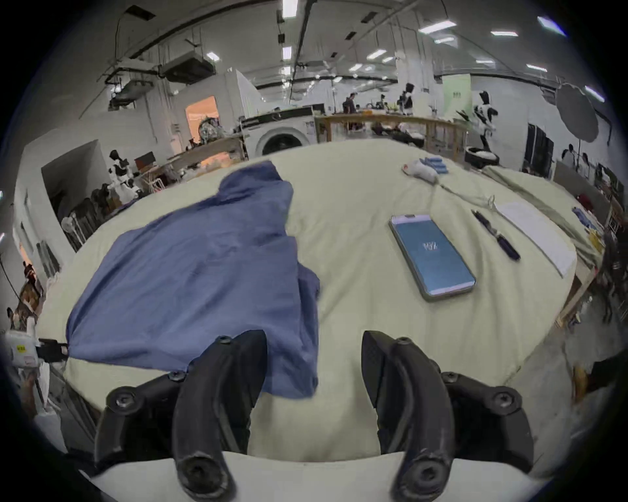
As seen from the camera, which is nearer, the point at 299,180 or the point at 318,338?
the point at 318,338

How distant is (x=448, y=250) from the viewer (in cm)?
20.1

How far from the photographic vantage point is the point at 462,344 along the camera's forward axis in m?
0.12

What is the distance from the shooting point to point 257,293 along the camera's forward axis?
0.20 meters

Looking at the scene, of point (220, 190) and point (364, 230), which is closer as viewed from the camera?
point (364, 230)

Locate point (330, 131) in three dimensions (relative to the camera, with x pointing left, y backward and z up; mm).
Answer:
(-142, -1405, 1041)

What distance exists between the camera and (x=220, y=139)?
1374 millimetres

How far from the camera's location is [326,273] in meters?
0.22

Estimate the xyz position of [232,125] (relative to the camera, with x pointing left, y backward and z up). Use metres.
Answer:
(2.615, -4.736, 4.048)

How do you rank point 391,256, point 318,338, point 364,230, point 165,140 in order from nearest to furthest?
point 318,338 < point 391,256 < point 364,230 < point 165,140

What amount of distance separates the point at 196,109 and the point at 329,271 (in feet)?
23.41

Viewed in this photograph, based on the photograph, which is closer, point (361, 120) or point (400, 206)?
point (400, 206)

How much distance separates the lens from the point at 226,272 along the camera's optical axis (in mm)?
230

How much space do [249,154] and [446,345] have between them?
165.6 centimetres

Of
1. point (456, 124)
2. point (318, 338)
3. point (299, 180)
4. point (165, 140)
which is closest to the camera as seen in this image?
point (318, 338)

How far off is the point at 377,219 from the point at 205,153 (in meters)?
1.72

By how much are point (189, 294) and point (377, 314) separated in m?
0.24

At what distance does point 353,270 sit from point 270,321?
0.359ft

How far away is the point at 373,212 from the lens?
30.2 centimetres

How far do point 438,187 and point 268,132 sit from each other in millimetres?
1377

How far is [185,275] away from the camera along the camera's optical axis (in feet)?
0.78

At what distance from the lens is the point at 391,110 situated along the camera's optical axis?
477.6 cm

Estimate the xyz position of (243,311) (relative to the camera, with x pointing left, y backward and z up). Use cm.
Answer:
(7.6, -18.3, -6.4)
